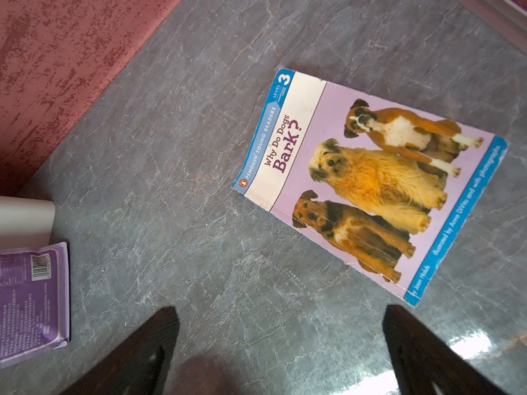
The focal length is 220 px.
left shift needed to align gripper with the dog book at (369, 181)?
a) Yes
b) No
b
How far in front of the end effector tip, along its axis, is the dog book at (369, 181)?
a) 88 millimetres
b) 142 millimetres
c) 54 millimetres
b
